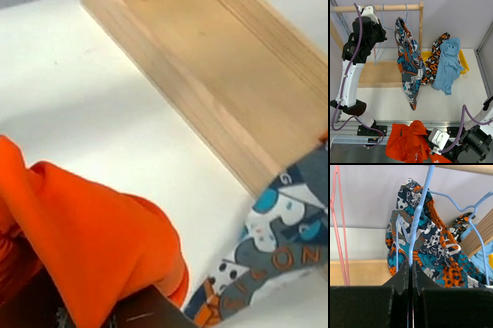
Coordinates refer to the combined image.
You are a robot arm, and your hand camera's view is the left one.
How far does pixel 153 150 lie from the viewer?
2.185 ft

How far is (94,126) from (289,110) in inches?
11.65

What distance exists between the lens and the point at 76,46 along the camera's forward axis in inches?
29.82

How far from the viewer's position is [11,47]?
719 millimetres

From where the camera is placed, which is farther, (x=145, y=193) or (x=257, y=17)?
(x=257, y=17)

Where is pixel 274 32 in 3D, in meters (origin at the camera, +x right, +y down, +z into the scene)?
(0.163, -0.197, 0.857)

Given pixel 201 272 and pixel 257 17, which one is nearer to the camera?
pixel 201 272

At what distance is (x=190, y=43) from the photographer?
833 millimetres

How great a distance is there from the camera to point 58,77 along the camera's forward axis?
704 mm

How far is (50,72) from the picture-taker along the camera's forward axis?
2.324 ft

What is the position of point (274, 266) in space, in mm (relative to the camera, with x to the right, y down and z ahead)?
(92, 86, 458)

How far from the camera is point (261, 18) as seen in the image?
0.868 metres

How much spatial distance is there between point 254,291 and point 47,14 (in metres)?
0.521

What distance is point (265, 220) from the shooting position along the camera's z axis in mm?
561

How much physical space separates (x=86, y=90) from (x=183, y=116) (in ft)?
0.432

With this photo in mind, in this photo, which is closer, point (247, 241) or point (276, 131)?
point (247, 241)

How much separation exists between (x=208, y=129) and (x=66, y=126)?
17.7 centimetres

